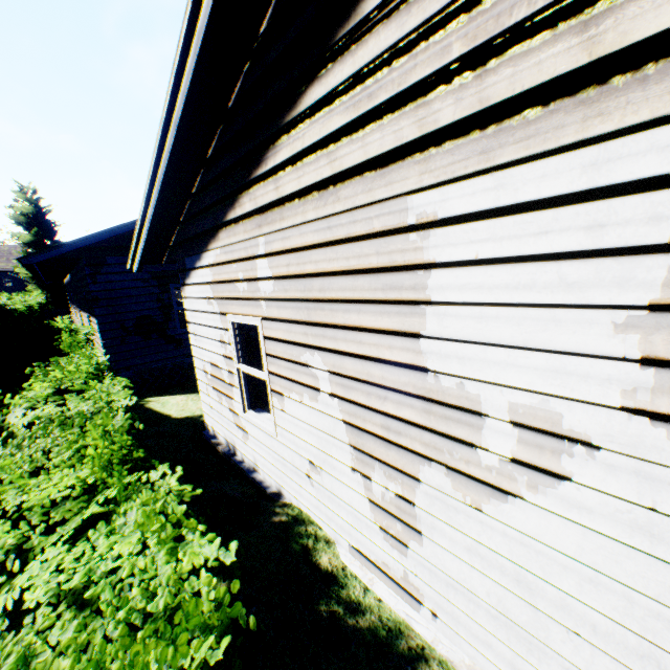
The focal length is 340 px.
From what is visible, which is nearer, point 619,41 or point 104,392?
point 619,41

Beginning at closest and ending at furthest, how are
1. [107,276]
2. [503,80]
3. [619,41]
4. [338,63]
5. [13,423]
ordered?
[619,41] < [503,80] < [338,63] < [13,423] < [107,276]

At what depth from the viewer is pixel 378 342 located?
2645 mm

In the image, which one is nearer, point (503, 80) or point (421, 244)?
point (503, 80)

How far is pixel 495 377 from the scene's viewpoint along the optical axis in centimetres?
196

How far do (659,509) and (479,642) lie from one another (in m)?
1.78

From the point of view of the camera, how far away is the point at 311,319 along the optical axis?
329cm

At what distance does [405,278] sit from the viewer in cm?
232

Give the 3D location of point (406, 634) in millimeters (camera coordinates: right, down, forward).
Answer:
(591, 2471, 2760)

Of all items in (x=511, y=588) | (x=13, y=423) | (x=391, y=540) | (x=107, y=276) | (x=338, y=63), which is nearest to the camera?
(x=511, y=588)

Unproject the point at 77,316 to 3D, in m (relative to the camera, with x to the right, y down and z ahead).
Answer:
(-14.31, -1.02, 18.66)

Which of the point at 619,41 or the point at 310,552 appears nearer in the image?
the point at 619,41

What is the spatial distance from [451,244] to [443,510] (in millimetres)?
1892

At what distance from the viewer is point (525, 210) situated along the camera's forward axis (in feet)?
5.51

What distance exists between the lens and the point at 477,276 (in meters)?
1.93

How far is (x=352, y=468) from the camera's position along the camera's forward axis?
10.6 feet

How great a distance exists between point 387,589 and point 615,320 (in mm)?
3050

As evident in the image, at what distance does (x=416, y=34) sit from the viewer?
6.34 ft

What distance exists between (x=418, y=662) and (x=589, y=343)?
2.69 m

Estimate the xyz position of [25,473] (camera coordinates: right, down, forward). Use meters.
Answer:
(-2.38, 1.07, 2.57)

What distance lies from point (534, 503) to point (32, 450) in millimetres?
3954

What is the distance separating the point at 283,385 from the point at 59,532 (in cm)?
231

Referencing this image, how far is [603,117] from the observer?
1.39m
